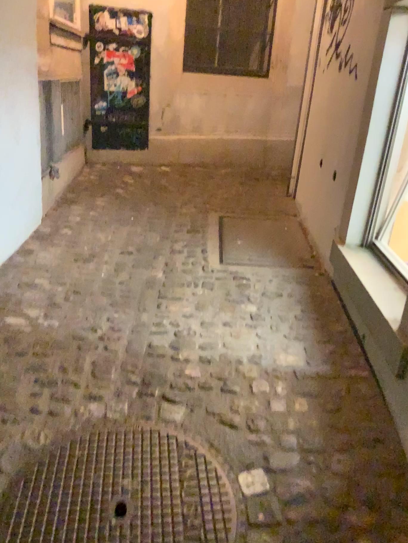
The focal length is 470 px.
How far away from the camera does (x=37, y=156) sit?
3.00 metres

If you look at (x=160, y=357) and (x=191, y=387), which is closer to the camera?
(x=191, y=387)

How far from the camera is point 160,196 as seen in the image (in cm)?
418

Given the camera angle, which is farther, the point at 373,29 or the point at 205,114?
the point at 205,114

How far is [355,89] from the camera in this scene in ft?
8.56

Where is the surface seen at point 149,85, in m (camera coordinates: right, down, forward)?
(-0.54, -1.85, 4.68)

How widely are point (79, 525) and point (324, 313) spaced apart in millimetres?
1576

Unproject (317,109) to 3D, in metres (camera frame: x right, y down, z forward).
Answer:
(0.85, -1.22, 3.56)

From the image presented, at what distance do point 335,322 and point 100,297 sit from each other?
1225 mm

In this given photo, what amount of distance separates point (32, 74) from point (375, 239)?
218 cm

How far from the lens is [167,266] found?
2.91 meters

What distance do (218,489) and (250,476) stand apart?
0.11m

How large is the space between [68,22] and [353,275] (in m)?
3.09

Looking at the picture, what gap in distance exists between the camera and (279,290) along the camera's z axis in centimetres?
269

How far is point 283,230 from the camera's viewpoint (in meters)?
3.59

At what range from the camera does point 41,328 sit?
219 centimetres

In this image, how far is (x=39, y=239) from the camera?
120 inches

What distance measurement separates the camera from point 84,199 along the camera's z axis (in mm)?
3905

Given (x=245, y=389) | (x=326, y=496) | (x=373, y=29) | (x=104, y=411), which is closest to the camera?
(x=326, y=496)

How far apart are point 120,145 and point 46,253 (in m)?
2.21

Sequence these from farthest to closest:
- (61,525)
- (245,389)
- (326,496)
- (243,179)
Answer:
1. (243,179)
2. (245,389)
3. (326,496)
4. (61,525)

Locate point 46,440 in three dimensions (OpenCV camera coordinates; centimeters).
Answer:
(-54, 58, 162)

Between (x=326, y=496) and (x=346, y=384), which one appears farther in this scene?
(x=346, y=384)
